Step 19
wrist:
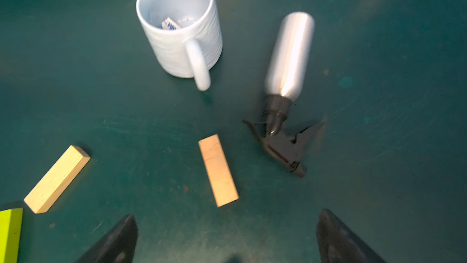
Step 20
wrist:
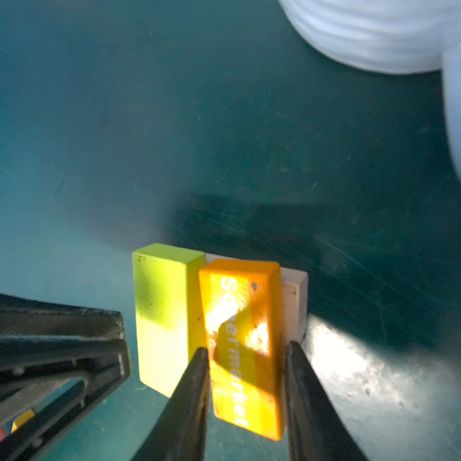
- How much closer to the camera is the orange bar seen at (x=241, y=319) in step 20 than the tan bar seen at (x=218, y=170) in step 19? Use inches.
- 5.3 in
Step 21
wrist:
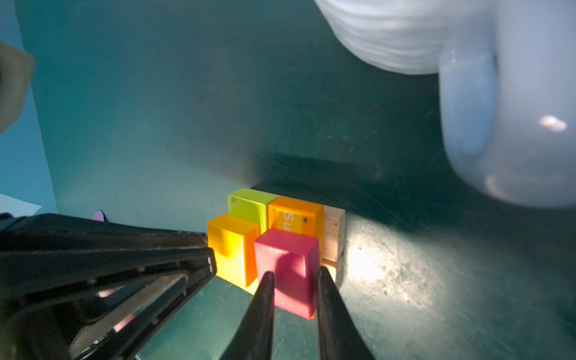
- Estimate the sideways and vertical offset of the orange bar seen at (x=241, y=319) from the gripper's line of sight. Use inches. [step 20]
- Right: 0.1 in, up: 0.6 in
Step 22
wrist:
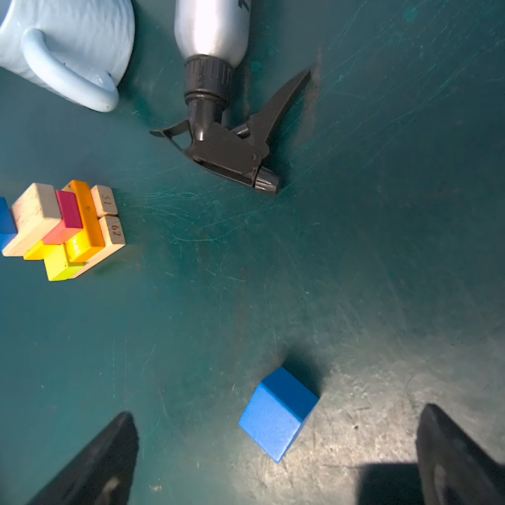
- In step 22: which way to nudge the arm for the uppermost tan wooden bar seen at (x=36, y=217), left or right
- Left
